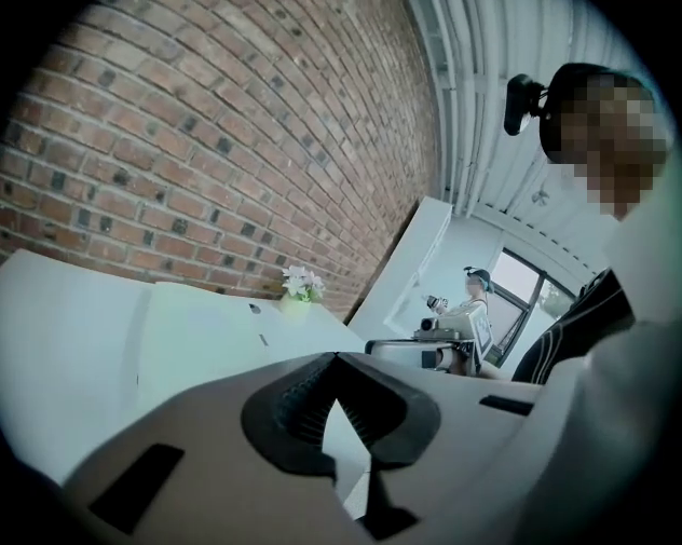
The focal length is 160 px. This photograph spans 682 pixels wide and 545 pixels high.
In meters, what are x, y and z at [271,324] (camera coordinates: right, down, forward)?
(-0.228, 0.171, 0.495)

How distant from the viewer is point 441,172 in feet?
5.32

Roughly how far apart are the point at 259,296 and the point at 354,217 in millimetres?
609

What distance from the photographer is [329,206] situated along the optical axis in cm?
67.4

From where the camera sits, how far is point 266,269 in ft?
1.94

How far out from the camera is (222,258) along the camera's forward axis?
44.5 centimetres

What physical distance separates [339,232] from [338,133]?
1.475ft

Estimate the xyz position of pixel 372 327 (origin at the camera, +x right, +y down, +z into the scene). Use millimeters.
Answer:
(266, 461, 1305)

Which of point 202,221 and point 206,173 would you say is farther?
point 202,221

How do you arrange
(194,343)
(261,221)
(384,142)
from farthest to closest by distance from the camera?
(384,142), (261,221), (194,343)

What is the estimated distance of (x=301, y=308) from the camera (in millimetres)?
619

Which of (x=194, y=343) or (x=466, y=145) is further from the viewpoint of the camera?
(x=466, y=145)

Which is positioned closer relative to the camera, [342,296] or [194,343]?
[194,343]

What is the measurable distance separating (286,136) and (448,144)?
67.88 inches

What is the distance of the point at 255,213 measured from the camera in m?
0.46

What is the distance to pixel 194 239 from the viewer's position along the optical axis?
353mm

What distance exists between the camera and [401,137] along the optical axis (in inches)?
30.38

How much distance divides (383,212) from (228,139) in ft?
3.11

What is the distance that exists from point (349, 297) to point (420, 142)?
1.32m

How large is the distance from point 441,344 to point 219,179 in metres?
0.57

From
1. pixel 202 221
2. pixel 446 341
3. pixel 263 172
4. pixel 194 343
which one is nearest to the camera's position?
pixel 446 341

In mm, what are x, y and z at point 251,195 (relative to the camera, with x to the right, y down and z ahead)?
(-265, -229, 421)

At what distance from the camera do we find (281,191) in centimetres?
48.4
